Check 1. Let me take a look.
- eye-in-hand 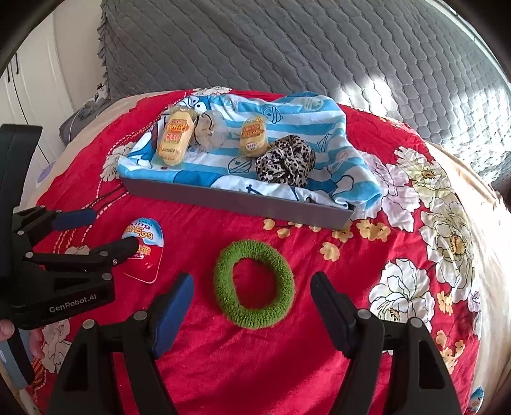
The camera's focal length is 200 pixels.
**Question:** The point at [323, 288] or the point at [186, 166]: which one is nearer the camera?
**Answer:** The point at [323, 288]

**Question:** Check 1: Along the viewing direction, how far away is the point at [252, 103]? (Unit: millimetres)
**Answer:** 315 mm

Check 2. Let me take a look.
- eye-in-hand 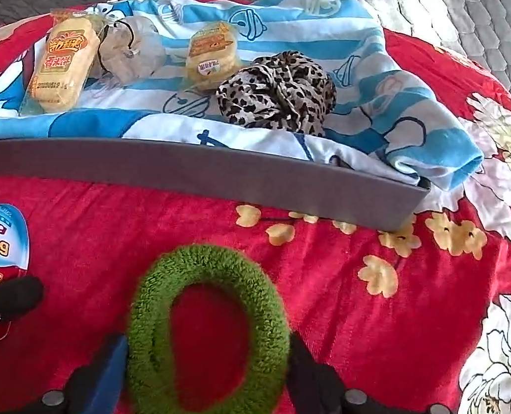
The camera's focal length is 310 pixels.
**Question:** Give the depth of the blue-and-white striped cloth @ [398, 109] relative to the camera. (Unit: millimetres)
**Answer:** 150 mm

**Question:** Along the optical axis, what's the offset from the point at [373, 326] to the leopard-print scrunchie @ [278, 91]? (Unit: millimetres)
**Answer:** 41 mm

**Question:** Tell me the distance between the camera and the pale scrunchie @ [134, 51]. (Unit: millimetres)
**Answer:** 214 mm

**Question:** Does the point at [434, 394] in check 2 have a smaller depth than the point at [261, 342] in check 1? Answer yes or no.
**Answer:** Yes

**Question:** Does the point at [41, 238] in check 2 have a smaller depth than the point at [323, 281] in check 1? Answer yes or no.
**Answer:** No

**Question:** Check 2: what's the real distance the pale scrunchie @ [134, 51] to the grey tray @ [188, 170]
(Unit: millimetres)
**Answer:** 142 mm

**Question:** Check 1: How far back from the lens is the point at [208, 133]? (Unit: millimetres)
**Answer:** 271 mm

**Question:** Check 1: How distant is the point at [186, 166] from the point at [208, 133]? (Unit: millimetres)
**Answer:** 62 mm

